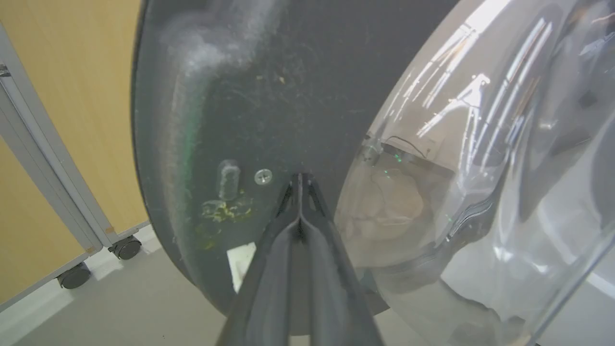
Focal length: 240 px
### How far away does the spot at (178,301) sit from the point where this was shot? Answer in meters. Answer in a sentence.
The range from the camera to the spot at (178,301) is 0.564 meters.

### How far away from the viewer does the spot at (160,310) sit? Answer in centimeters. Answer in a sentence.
The range from the camera to the spot at (160,310) is 54.4 centimeters.

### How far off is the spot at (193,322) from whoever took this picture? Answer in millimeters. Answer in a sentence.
The spot at (193,322) sits 524 millimeters from the camera.

